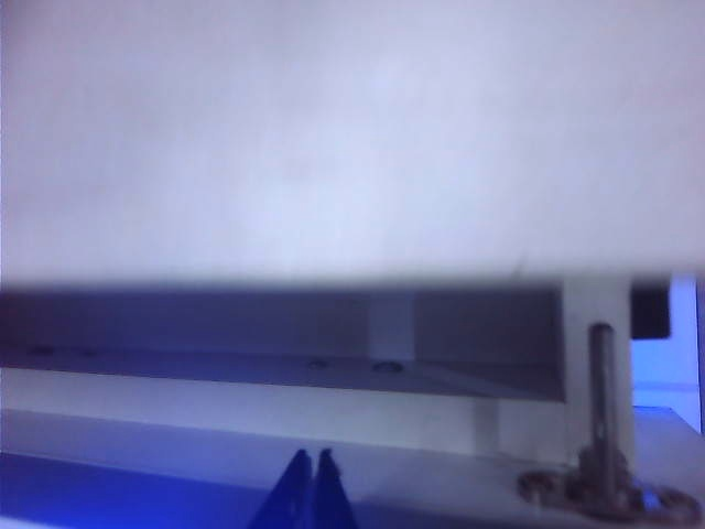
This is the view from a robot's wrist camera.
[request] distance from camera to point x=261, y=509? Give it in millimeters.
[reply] about 80mm
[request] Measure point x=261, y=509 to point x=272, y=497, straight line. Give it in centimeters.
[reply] about 0.3cm
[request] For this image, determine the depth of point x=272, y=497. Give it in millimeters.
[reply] about 82mm
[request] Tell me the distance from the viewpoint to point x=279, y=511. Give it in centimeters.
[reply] about 8.0cm
